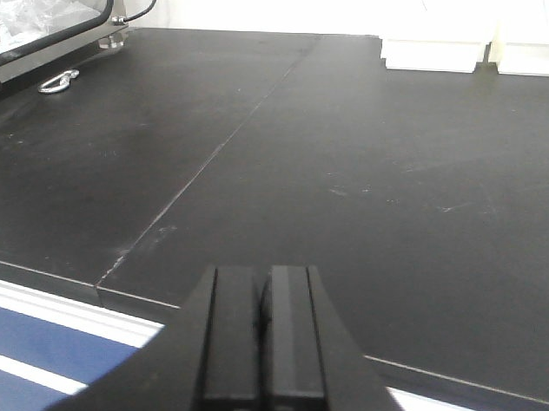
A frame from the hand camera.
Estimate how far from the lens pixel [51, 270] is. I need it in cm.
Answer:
approx. 34.1 cm
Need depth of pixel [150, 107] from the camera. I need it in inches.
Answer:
approx. 24.2 in
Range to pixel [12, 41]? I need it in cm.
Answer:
approx. 67.7 cm
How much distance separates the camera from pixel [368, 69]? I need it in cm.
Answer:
approx. 69.8 cm
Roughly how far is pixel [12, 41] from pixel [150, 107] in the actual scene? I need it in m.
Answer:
approx. 0.279 m
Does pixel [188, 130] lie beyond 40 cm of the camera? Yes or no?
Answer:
yes
